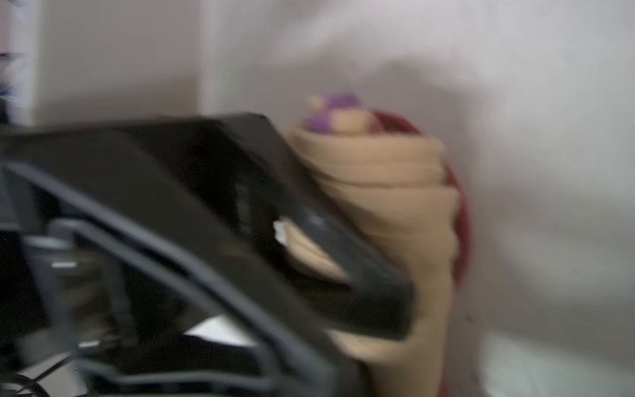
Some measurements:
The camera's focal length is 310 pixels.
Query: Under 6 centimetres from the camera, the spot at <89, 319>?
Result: No.
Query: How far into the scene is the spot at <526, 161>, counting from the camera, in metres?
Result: Depth: 0.084 metres.
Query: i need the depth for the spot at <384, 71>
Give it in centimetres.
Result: Approximately 12.2 centimetres.
